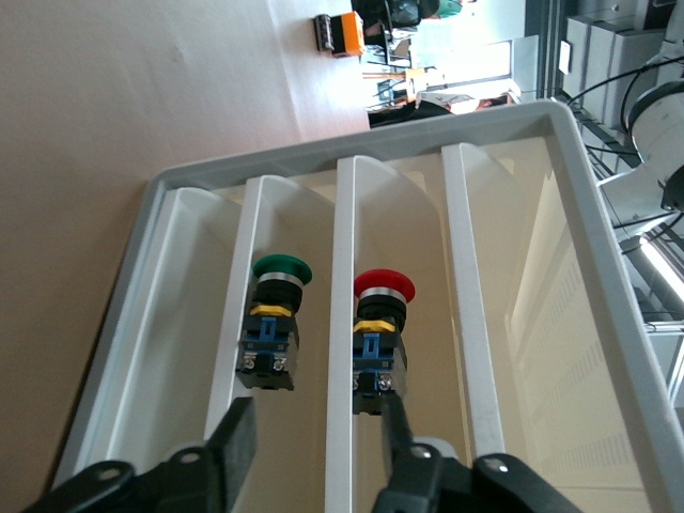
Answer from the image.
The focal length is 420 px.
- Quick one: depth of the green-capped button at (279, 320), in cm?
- around 23.7 cm
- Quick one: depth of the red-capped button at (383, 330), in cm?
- around 22.0 cm
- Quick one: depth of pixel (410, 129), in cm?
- around 26.3 cm
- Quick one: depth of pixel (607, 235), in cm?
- around 20.1 cm
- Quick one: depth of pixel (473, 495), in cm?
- around 10.3 cm
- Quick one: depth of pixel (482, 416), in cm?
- around 18.2 cm
